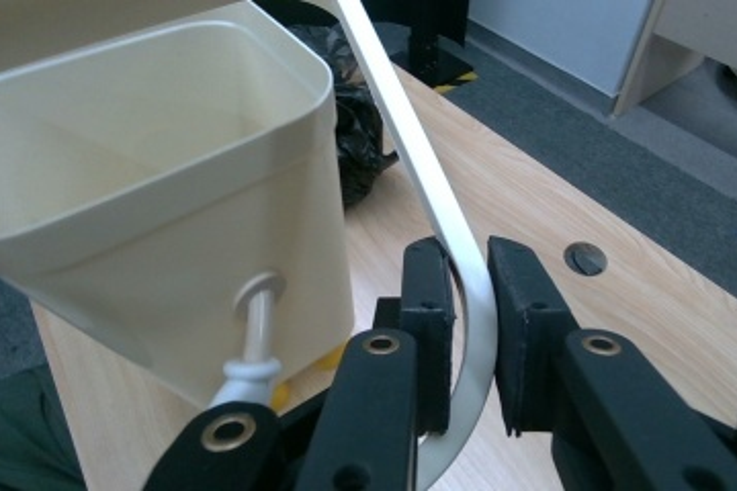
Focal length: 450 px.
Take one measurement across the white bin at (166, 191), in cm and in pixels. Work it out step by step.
Actual size ≈ 23.2 cm
Edge pixels: (149, 29), (183, 394)
Apparent size = sqrt((183 - 149)^2 + (394 - 29)^2) = 367 px
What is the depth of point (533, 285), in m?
0.084
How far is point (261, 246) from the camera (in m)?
0.233
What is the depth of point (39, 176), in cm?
27.0
